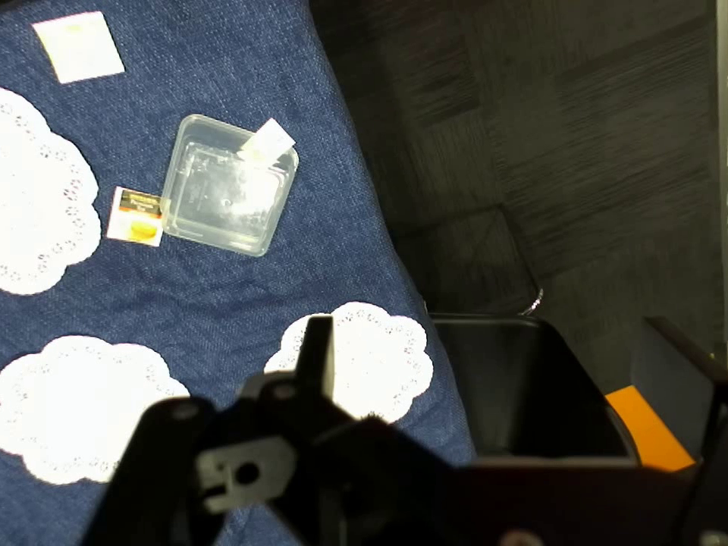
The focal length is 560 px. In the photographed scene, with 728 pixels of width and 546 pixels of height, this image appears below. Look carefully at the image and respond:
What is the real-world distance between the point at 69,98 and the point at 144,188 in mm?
117

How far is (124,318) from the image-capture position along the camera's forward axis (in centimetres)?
73.2

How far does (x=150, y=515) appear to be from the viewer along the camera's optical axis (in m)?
0.083

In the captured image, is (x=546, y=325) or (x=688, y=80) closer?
(x=546, y=325)

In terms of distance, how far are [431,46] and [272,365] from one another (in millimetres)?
958

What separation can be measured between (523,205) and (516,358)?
598mm

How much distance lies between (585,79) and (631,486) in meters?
1.607

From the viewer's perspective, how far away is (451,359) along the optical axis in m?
1.196

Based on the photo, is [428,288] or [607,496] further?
[428,288]

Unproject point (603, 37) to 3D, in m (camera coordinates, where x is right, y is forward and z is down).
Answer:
(0.625, 1.441, -0.616)

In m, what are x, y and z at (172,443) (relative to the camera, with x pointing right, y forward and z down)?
(-0.034, 0.098, 0.030)

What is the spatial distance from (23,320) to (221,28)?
43.9cm

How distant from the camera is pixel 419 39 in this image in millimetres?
1375

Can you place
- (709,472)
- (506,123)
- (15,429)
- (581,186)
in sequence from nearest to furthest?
(709,472) → (15,429) → (506,123) → (581,186)

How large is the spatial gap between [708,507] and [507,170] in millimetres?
1594

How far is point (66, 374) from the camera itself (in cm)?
75.6

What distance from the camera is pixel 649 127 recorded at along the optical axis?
1586mm

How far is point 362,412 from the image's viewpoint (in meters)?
0.882

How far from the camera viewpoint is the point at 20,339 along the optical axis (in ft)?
2.366

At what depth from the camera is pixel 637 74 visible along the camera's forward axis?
1.505 metres

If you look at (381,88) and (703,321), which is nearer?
(381,88)

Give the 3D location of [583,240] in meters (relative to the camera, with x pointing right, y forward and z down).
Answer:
(0.697, 1.750, -0.105)

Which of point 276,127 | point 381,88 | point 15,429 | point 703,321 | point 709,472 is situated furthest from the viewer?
point 703,321
